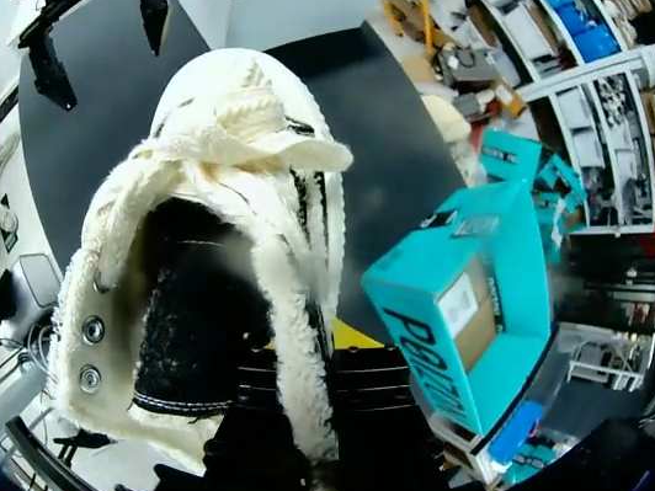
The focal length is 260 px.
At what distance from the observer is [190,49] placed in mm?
274

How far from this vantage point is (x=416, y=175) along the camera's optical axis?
42.7 centimetres

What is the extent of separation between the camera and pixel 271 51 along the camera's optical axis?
322mm

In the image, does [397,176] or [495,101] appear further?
[495,101]

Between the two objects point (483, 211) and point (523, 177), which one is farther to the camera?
point (523, 177)

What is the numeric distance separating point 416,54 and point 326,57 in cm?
158.7

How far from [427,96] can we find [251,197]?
1555mm

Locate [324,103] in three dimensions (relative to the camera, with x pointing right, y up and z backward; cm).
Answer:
(-0.5, 21.8, -36.0)

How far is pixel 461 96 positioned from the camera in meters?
1.27

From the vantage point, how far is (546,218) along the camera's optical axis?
3.366 feet

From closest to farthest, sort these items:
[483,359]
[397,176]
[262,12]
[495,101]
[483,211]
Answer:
1. [262,12]
2. [483,211]
3. [397,176]
4. [483,359]
5. [495,101]

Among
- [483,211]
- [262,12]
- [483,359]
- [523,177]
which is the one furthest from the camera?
[523,177]

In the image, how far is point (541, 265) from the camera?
0.37 metres

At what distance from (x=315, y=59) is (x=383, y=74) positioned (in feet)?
0.44

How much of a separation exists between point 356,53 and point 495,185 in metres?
0.35

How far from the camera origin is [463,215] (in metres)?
0.35

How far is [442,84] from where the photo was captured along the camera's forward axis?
128.4cm

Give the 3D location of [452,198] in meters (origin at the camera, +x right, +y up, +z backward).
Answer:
(0.234, 0.085, -0.443)

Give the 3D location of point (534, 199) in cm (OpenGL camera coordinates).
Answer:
(119.0, 23.8, -112.6)

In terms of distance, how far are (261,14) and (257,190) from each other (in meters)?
0.31

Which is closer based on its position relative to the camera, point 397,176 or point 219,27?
point 219,27

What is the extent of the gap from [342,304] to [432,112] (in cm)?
131.7

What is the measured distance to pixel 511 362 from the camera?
1.459 feet
